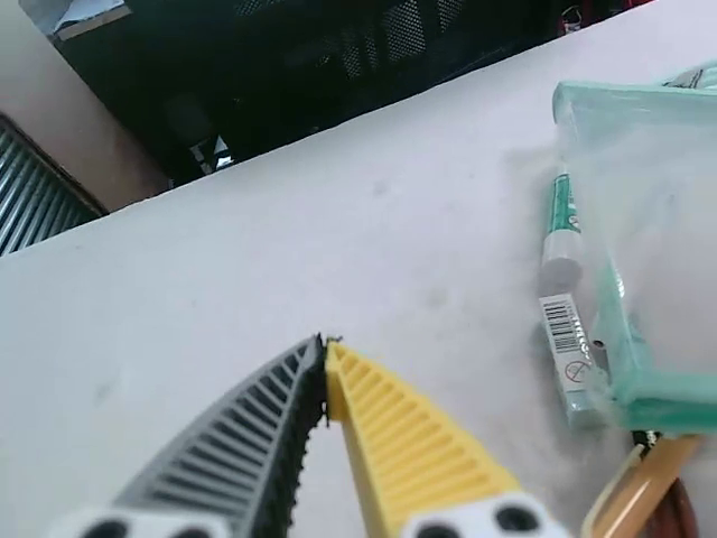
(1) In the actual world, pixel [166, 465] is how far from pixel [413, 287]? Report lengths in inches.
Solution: 8.5 inches
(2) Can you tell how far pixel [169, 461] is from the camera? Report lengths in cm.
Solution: 9.0 centimeters
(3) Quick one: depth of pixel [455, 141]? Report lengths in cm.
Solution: 39.5 centimeters
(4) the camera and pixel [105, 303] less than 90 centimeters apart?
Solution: yes
